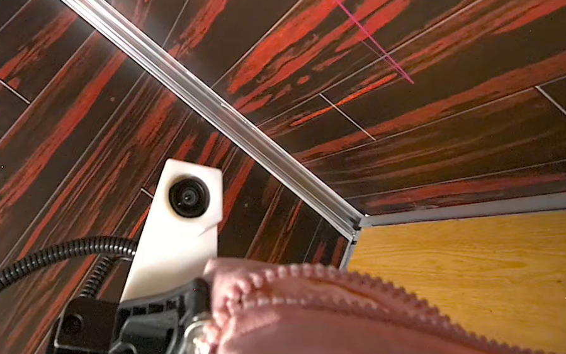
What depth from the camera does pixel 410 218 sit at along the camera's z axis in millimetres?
777

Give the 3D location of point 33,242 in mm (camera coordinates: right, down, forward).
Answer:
(-386, 96, 611)

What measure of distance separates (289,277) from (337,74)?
0.48 m

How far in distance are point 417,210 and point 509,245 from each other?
19.9cm

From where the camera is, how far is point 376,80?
1.801 ft

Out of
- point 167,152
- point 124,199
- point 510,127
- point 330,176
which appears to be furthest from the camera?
point 330,176

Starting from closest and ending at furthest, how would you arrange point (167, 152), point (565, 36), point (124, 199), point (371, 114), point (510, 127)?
point (565, 36), point (510, 127), point (371, 114), point (124, 199), point (167, 152)

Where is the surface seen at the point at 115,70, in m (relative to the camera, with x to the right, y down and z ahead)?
(-0.305, -0.182, 0.719)

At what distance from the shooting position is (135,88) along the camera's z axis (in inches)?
28.79

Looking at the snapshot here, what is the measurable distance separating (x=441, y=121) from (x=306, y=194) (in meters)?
0.35

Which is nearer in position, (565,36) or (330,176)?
(565,36)

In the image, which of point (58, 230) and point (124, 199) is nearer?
point (58, 230)

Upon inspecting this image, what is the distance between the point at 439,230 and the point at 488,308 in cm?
15.2

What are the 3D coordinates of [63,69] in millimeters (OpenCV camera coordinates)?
(-380, -174, 670)

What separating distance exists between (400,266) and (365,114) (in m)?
0.24

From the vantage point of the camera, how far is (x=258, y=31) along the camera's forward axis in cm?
56.6

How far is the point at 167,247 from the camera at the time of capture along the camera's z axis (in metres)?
0.20

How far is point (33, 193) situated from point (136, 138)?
0.19 m

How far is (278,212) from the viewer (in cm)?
84.8

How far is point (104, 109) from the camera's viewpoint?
69.6cm

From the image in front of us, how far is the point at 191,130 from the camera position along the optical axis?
77.9 centimetres

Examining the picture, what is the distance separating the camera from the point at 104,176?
68.1 cm

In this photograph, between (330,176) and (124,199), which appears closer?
(124,199)
